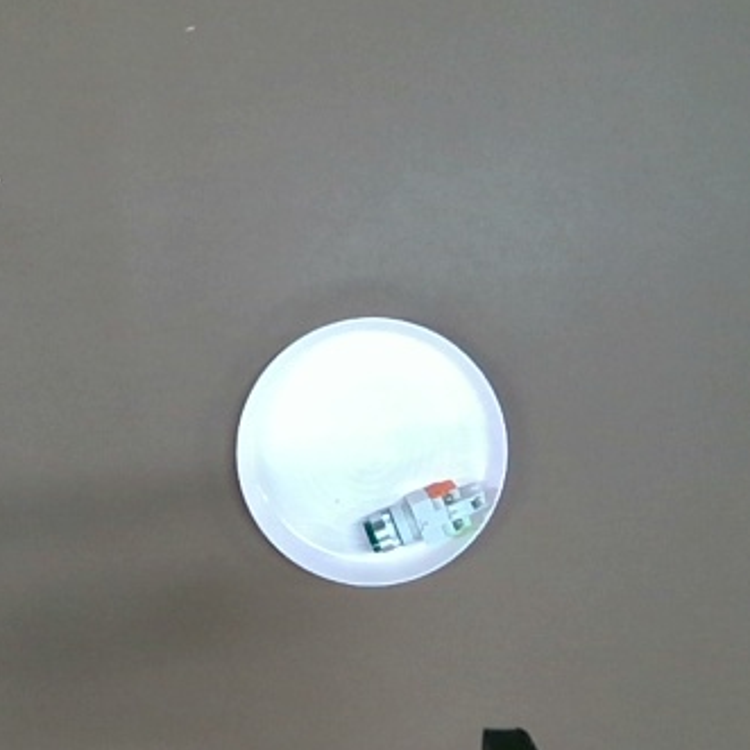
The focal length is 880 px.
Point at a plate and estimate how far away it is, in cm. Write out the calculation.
Position in the image: (370, 413)
Opposite edges: (236, 452), (506, 452)
Apparent size = 506 - 236 = 270 px
Real size ~ 18.6 cm
Depth = focal length * real size / apparent size = 880 * 18.6 / 270 = 60.6 cm
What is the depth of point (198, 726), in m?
0.642
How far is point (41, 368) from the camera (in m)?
0.621
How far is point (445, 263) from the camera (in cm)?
60.3
